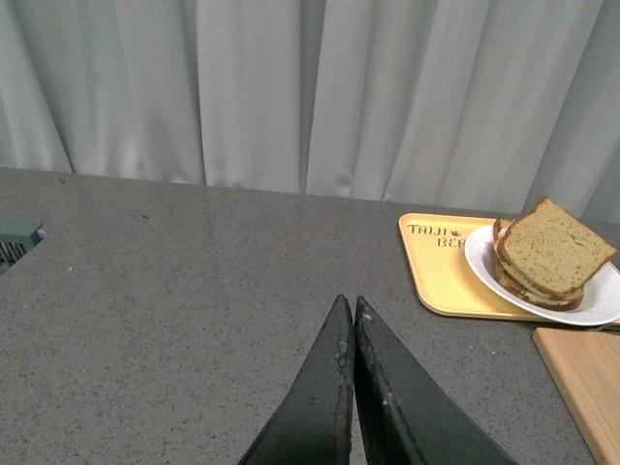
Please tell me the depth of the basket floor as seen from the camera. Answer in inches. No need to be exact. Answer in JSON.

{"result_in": null}

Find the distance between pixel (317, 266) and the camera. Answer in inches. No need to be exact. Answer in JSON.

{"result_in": 21}

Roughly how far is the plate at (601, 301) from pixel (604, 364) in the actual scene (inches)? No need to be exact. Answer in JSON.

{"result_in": 4}

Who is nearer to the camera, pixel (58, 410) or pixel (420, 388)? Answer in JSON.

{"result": "pixel (420, 388)"}

